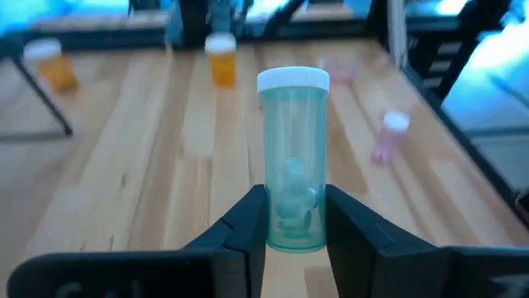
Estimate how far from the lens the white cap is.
0.09 meters

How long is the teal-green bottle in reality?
0.07 meters

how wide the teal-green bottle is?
0.02 meters

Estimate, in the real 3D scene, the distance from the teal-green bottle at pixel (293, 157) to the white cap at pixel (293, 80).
0.03 meters

